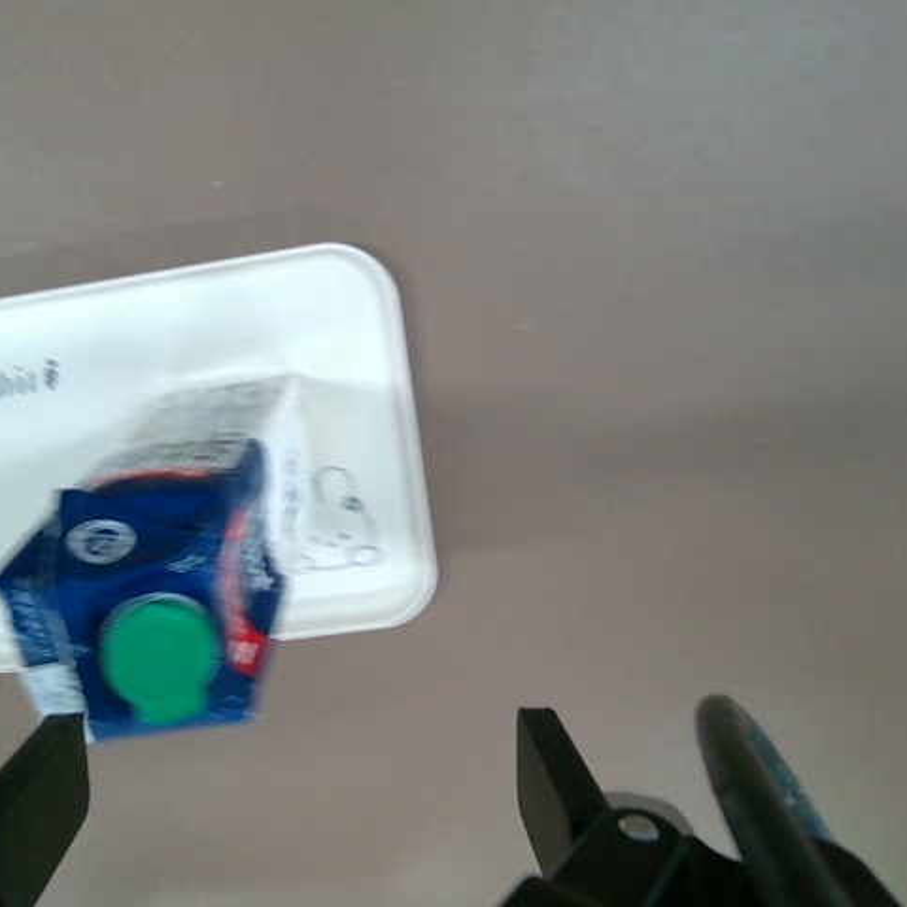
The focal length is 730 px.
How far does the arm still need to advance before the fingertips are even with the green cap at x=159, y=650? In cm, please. 4.8
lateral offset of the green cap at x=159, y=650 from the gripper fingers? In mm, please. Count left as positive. +44
